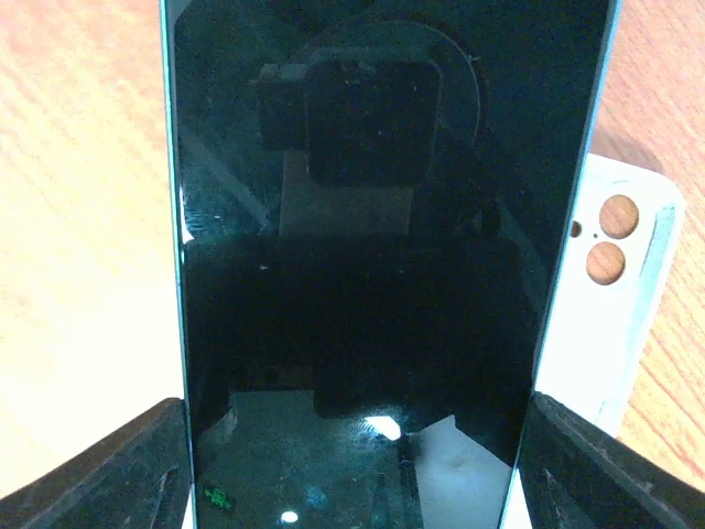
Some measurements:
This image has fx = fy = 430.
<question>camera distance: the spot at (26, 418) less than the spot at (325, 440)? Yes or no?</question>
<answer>no</answer>
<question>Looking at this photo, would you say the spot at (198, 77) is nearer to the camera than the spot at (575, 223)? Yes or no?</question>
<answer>yes</answer>
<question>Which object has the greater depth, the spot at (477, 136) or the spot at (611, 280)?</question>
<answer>The spot at (611, 280) is farther.</answer>
